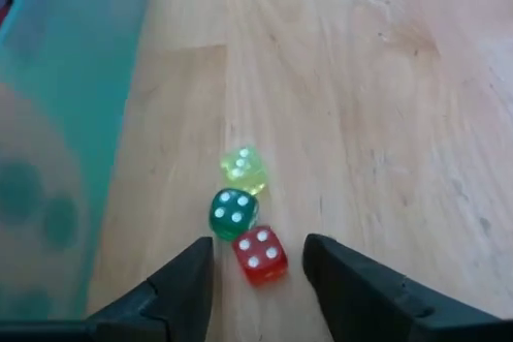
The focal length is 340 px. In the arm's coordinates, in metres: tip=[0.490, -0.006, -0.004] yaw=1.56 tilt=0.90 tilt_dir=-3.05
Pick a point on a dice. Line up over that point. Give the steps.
Dice: at (257, 246)
Going straight down, the gripper lands at: (262, 248)
Offset right in the image ≈ -0.001 m
Offset up in the image ≈ -0.003 m
Image right, in the arm's axes = (cos(yaw), sin(yaw)) = (cos(1.56), sin(1.56)) = (0.011, 1.000)
Image up, in the arm's axes = (-sin(yaw), cos(yaw)) = (-1.000, 0.011)
Move = offset right × image right + offset up × image up = -0.001 × (0.011, 1.000) + (-0.003) × (-1.000, 0.011) = (0.003, -0.001) m
Goal = tip + move = (0.490, -0.006) + (0.003, -0.001) = (0.493, -0.007) m
Distance to move = √(0.003² + (-0.001)²) = 0.003 m
Lined up to begin with (within 0.02 m)? 0.003 < 0.02, so yes
